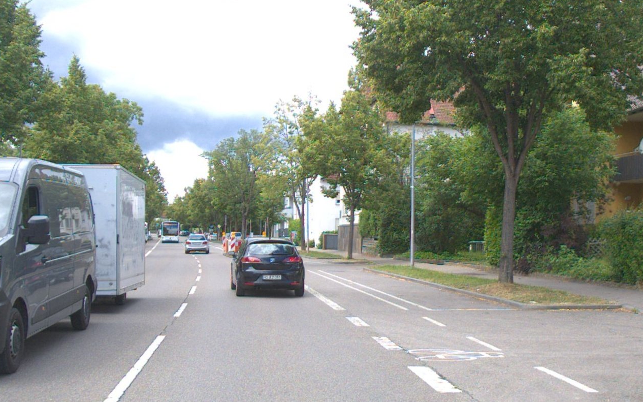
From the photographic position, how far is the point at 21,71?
3170 cm

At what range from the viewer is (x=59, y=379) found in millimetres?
8891

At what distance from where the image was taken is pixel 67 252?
444 inches

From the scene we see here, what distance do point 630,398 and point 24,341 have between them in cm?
655

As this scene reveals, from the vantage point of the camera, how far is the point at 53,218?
10.8m

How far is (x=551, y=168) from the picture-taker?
89.0 ft

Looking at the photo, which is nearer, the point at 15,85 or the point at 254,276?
the point at 254,276

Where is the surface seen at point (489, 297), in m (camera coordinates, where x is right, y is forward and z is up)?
(4.09, 19.78, -2.24)

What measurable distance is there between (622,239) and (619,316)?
6.24 metres

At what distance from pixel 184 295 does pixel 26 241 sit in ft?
40.2

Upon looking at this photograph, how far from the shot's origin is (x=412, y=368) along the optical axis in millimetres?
9578

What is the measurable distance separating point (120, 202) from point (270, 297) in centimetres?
562

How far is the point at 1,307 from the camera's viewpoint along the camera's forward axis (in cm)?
881

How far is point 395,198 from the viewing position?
46.0 meters

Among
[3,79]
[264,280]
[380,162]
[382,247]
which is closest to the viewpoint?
[264,280]

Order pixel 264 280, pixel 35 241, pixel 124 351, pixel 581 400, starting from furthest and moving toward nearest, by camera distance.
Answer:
pixel 264 280 > pixel 124 351 > pixel 35 241 > pixel 581 400

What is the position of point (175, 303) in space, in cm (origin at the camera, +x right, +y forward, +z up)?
(-340, 1910, -226)

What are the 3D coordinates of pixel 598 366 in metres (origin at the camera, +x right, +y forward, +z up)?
(3.34, 9.78, -1.89)

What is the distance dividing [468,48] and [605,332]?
829cm

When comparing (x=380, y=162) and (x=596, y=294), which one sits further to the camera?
(x=380, y=162)

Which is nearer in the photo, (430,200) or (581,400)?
(581,400)

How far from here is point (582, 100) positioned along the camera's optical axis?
19.0 meters

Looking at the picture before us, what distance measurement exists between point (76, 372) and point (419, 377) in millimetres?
3912
